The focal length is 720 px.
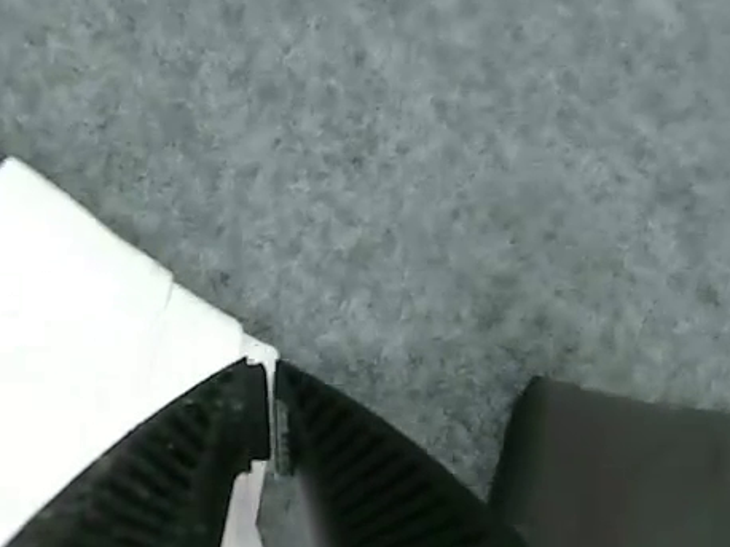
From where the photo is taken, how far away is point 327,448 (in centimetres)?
11.0

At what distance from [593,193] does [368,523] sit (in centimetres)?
14.1

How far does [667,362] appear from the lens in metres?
0.215

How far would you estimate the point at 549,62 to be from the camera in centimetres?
20.4

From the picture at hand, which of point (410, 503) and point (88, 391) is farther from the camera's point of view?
point (88, 391)

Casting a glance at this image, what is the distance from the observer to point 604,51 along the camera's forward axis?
21.2 centimetres

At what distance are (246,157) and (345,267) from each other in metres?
0.035

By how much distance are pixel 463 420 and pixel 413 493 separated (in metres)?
0.090

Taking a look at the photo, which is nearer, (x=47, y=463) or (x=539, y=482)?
(x=47, y=463)

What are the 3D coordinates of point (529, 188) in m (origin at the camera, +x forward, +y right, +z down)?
(0.199, 0.044, -0.023)

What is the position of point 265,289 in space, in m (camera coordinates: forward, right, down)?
(0.167, -0.023, 0.004)

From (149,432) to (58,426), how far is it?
0.136ft

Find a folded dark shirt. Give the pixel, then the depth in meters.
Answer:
[676,536], 0.193 meters

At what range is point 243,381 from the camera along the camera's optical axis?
0.412ft

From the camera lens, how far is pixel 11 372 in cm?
13.6

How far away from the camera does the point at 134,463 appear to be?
101 millimetres

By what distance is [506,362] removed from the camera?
0.632ft
